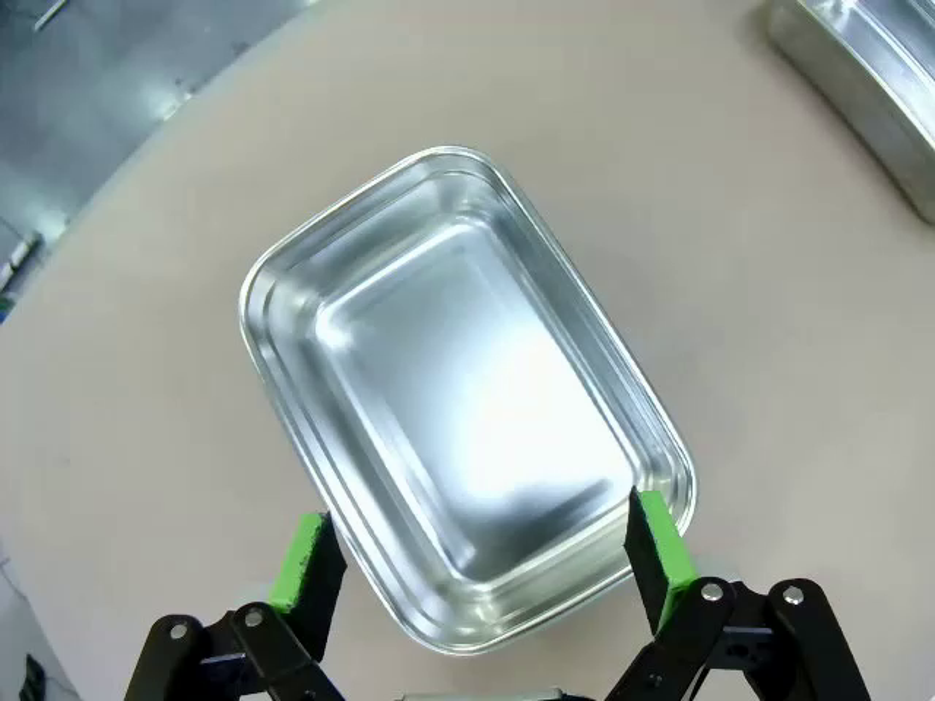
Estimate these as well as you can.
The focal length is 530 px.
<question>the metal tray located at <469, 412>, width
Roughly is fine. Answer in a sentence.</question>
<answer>Edge to edge, the metal tray located at <469, 412> spans 13 cm.</answer>
